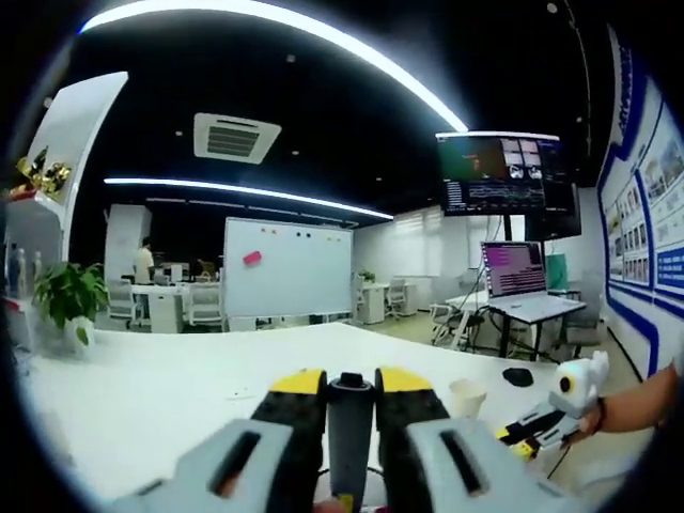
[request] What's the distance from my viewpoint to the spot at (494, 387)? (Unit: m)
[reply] The camera is 0.414 metres from the spot at (494, 387).
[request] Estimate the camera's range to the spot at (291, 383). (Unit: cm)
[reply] Depth: 8.7 centimetres.
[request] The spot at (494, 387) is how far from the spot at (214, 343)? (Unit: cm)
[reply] Just about 99.6 centimetres.
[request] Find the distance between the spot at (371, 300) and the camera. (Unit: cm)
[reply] It's roughly 417.1 centimetres from the lens.
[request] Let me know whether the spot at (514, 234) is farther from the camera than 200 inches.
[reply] no
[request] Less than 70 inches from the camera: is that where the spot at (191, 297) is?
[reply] no
